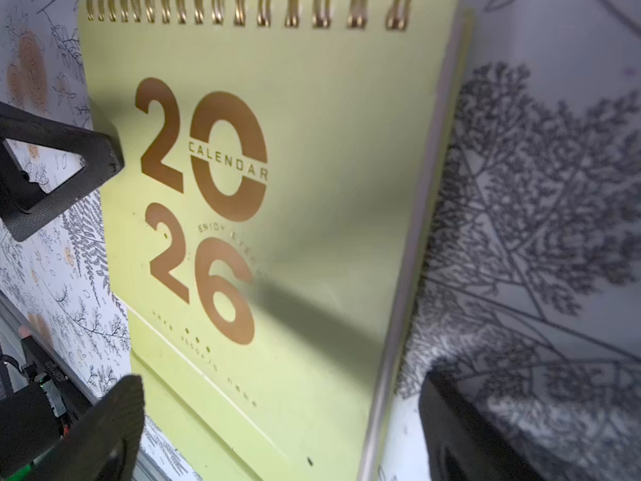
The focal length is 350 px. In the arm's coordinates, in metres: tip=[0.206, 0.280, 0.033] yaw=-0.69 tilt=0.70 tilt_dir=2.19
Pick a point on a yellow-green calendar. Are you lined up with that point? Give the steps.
Yellow-green calendar: at (273, 91)
Spot straight below the gripper: (312, 359)
Error right in the picture ≈ -0.012 m
Error up in the picture ≈ 0.073 m
Picture right, in the arm's axes = (cos(yaw), sin(yaw)) = (cos(-0.69), sin(-0.69)) = (0.771, -0.637)
Picture up, in the arm's axes = (-sin(yaw), cos(yaw)) = (0.637, 0.771)
Move = error right · picture right + error up · picture up = -0.012 · (0.771, -0.637) + 0.073 · (0.637, 0.771) = (0.037, 0.064) m
New position = tip + move = (0.206, 0.280) + (0.037, 0.064) = (0.243, 0.344) m
Distance to move = √(0.037² + 0.064²) = 0.074 m
Lined up (within 0.02 m)? 0.074 ≥ 0.02, so no
